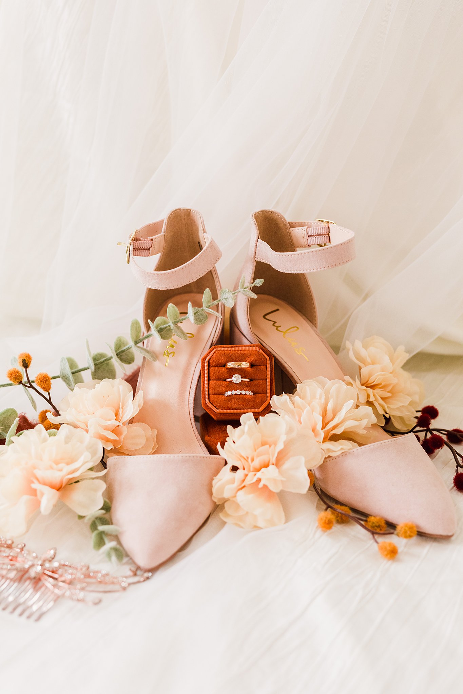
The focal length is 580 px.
Query: I'm curious how long the orange velvet ring box at (234, 388) is. Measure in cm. Roughly is fine.
Result: 8 cm.
Query: Hey, how wide's the orange velvet ring box at (234, 388), in cm? Roughly is fine.
Result: 5 cm.
Query: How long is the pink suede heel at (168, 397), as best you can tell, in cm? Roughly is fine.
Result: 24 cm.
